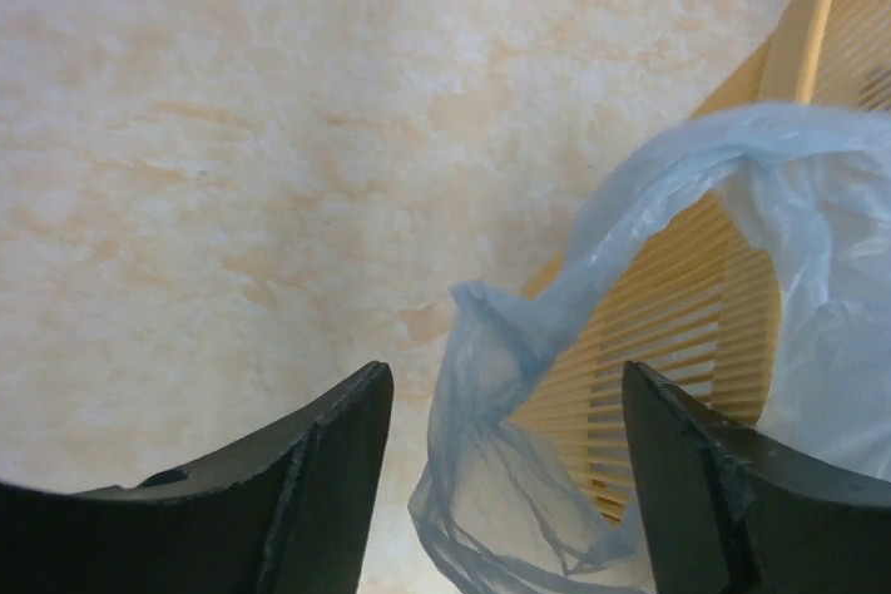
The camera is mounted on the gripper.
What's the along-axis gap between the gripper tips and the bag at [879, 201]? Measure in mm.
18 millimeters
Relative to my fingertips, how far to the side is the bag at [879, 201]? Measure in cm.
8.8 centimeters to the right
